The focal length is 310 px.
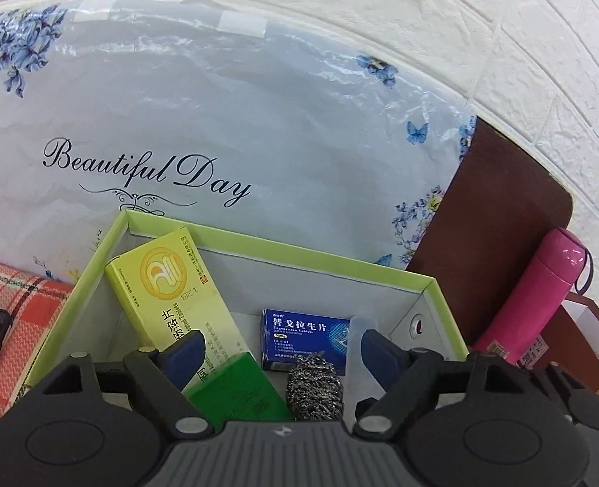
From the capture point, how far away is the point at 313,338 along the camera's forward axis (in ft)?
0.88

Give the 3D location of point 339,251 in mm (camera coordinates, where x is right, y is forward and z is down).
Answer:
(34, 261, 7)

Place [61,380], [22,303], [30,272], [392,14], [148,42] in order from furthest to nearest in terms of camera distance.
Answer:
1. [30,272]
2. [22,303]
3. [392,14]
4. [148,42]
5. [61,380]

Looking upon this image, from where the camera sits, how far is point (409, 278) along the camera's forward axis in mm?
273

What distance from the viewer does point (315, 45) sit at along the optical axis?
0.17 metres

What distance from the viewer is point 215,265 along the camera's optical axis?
9.63 inches

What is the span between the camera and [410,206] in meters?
0.24

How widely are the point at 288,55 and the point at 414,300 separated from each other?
0.24m

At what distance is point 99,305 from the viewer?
171 millimetres

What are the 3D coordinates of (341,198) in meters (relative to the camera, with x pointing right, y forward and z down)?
(0.032, 0.234, -0.034)

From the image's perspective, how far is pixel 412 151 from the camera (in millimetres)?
217

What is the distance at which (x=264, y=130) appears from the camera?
0.20 metres

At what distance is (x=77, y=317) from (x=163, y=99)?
147mm

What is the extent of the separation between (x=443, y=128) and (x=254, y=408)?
0.797ft

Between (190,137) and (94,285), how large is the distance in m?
0.12

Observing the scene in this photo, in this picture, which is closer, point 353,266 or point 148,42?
point 148,42

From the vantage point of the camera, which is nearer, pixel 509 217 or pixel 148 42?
pixel 148 42
